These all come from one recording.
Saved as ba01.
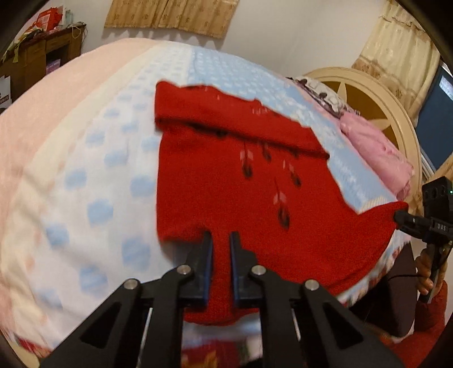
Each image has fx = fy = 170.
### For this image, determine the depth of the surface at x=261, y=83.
67.0 cm or so.

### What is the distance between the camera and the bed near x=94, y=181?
16.1 cm, roughly.

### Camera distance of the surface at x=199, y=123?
Its depth is about 25.6 cm.

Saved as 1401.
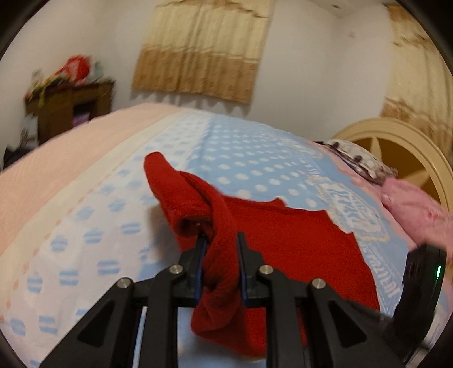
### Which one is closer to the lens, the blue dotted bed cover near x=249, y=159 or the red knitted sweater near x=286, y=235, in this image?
That would be the red knitted sweater.

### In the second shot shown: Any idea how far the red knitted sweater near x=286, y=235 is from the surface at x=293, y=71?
Around 230.5 cm.

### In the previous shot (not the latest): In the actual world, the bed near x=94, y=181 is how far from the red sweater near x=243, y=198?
It comes to 18.5 cm.

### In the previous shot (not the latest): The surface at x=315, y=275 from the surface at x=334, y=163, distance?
About 36.4 cm, straight-line.

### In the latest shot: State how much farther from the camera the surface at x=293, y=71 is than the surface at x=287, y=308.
The gap is 162.0 cm.

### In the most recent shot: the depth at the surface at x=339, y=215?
Somewhere near 37.6 cm.

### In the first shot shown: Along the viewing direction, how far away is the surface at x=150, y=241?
Roughly 16.0 cm from the viewpoint.

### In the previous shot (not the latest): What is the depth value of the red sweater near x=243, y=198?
I'd estimate 21.6 cm.

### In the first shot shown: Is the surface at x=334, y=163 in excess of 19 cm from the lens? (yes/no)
Yes.

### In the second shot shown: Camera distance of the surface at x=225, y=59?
Roughly 161.1 cm.

